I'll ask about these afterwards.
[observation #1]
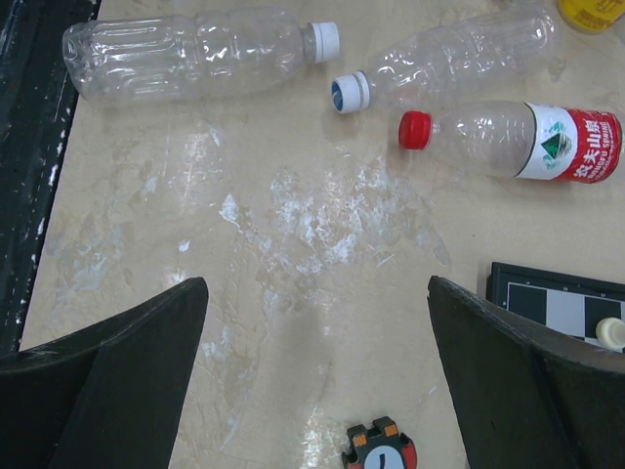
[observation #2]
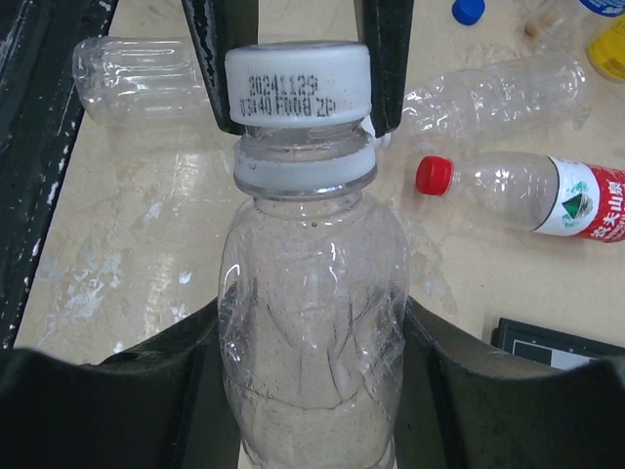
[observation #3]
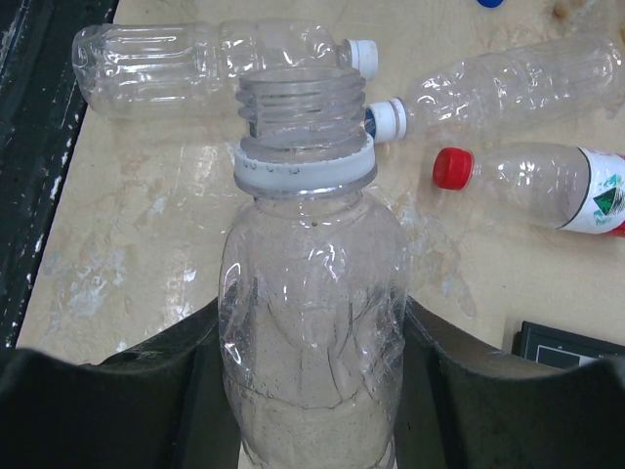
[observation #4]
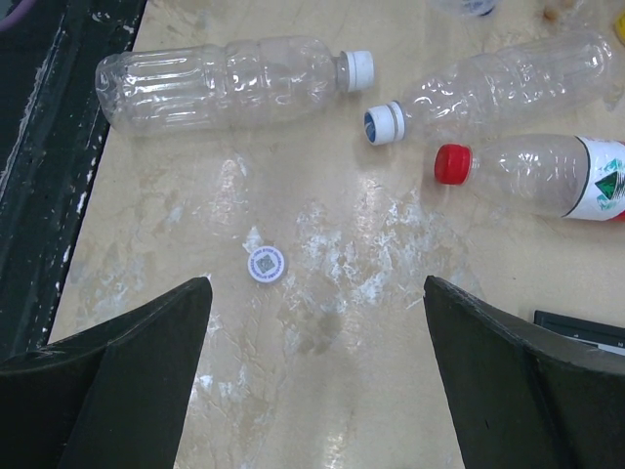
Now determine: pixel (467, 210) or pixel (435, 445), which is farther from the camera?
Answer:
pixel (467, 210)
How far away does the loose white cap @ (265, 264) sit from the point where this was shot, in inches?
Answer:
about 11.7 in
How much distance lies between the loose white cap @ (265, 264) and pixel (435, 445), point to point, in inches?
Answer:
about 7.4 in
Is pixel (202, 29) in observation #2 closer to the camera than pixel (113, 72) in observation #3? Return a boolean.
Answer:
true
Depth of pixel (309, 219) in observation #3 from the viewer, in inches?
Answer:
about 3.6 in
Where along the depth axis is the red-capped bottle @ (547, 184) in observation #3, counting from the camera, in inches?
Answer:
about 11.1 in
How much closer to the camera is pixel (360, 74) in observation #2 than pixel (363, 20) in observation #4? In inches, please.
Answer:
11.5 in
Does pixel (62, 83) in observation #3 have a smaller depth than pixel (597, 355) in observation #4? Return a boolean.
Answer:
false
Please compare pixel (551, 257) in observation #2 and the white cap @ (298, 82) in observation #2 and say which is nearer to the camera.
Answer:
the white cap @ (298, 82) in observation #2
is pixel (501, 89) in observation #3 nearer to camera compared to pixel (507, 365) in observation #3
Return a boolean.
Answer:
false
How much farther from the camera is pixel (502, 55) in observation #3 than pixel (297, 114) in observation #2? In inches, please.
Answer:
8.6 in
